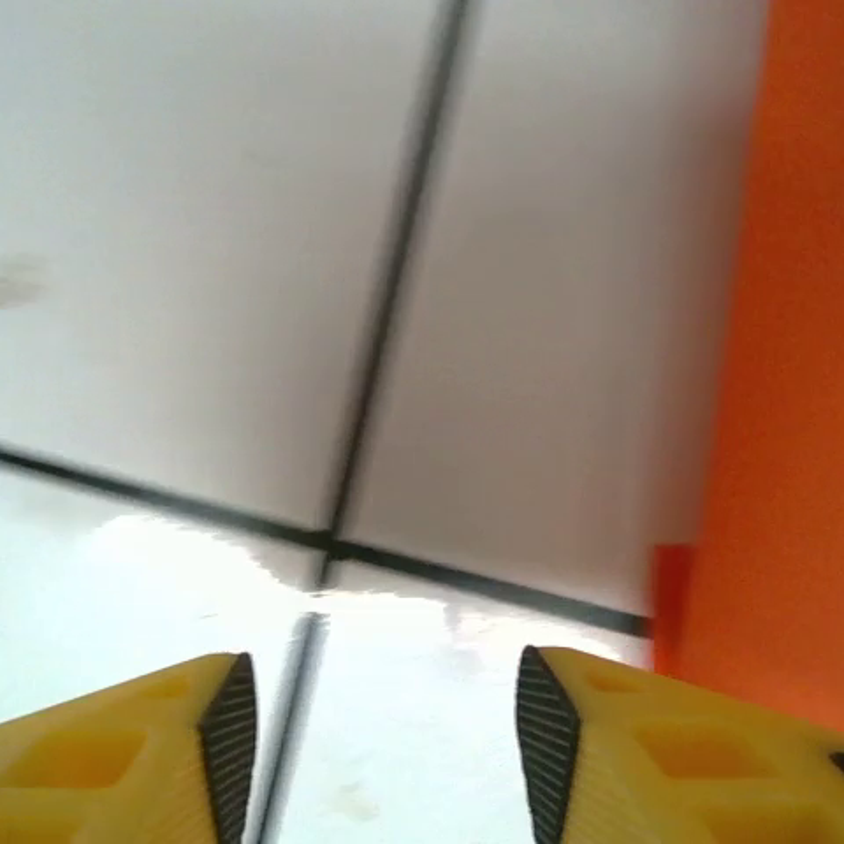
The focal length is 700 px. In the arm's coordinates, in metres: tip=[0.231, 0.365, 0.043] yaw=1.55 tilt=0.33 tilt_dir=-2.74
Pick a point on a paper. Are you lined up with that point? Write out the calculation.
Paper: at (839, 352)
Spot straight below the gripper: (409, 596)
Gap right in the image ≈ 0.067 m
Gap up in the image ≈ 0.042 m
Image right, in the arm's axes = (cos(yaw), sin(yaw)) = (cos(1.55), sin(1.55)) = (0.021, 1.000)
Image up, in the arm's axes = (-sin(yaw), cos(yaw)) = (-1.000, 0.021)
Move = gap right × image right + gap up × image up = 0.067 × (0.021, 1.000) + 0.042 × (-1.000, 0.021) = (-0.041, 0.068) m
New position = tip + move = (0.231, 0.365) + (-0.041, 0.068) = (0.190, 0.433) m
Length of the move = √((-0.041)² + 0.068²) = 0.079 m
Lined up (within 0.02 m)? 0.079 ≥ 0.02, so no
